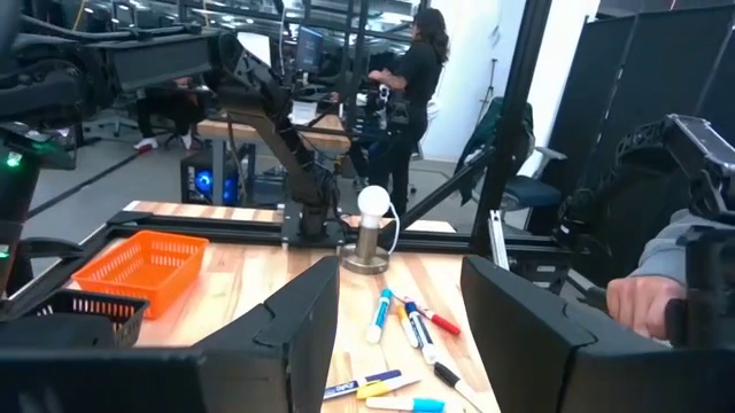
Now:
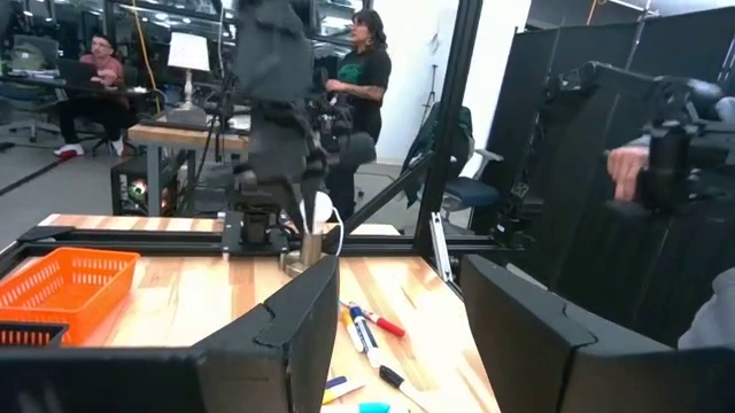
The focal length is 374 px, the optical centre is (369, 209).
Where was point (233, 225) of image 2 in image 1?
[292, 216]
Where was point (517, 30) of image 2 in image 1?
[587, 19]
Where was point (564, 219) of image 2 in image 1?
[634, 223]
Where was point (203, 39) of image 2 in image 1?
[266, 38]
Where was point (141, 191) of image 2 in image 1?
[206, 182]
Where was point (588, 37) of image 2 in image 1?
[672, 23]
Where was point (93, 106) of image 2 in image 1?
[167, 103]
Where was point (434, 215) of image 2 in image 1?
[493, 213]
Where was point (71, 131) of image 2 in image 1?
[148, 126]
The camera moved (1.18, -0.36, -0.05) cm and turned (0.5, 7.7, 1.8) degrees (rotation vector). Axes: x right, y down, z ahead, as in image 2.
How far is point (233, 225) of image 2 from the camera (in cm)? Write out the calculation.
Same point in image 1: (292, 216)
Lens distortion: small
Corrected for the turn = (292, 216) rotated by (-0.5, -7.7, -1.8) degrees = (238, 223)
Parallax in x = 238 - 233 = 5 px, too small to triangulate
Estimated depth ≈ 77.3 cm
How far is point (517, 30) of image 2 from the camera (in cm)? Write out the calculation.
Same point in image 1: (587, 19)
Lens distortion: small
Corrected for the turn = (587, 19) rotated by (-0.5, -7.7, -1.8) degrees = (518, 29)
Parallax in x = 518 - 517 = 1 px, too small to triangulate
Estimated depth ≈ 279.7 cm
